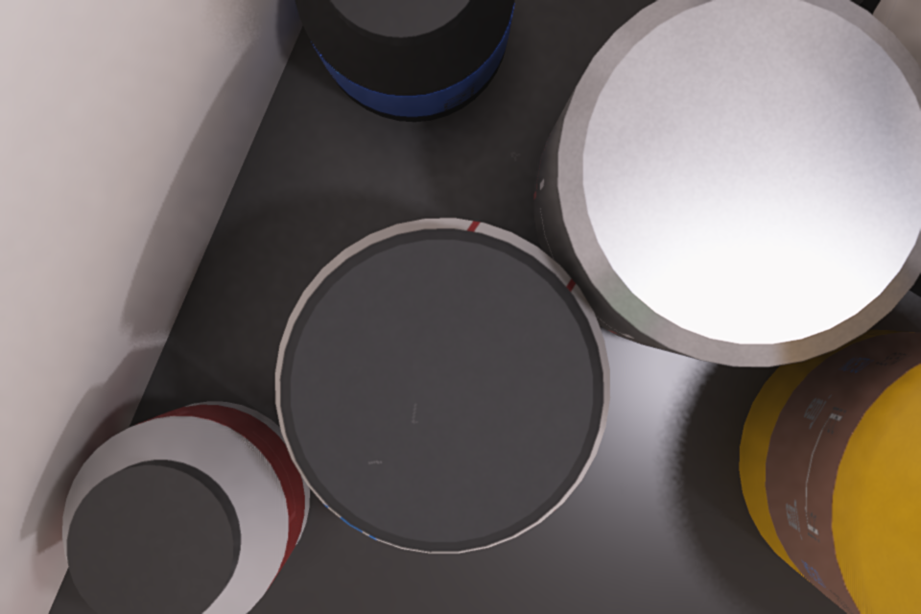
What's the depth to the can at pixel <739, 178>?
Around 33.7 cm.

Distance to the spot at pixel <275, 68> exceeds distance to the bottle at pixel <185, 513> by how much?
Around 8.2 cm.

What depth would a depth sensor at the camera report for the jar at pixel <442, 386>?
Around 34.8 cm.

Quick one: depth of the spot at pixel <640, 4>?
Around 45.9 cm.

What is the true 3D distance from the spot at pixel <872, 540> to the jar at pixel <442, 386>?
Around 7.8 cm.

